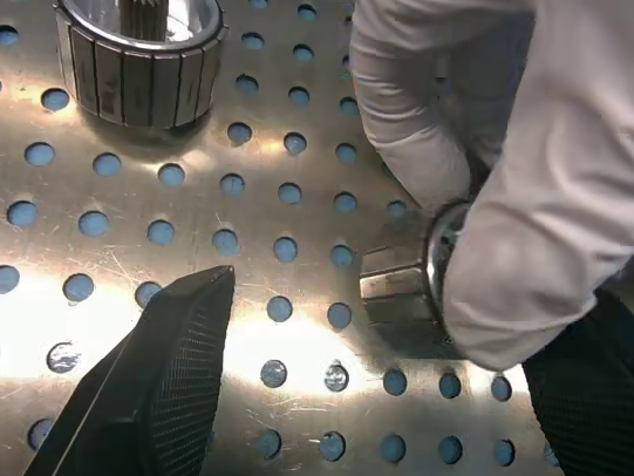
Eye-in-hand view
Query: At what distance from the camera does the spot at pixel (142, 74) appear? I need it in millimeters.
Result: 117
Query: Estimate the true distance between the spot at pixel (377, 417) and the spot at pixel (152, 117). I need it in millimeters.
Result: 104
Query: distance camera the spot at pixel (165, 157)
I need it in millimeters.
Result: 137
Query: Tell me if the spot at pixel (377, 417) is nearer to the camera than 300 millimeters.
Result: yes
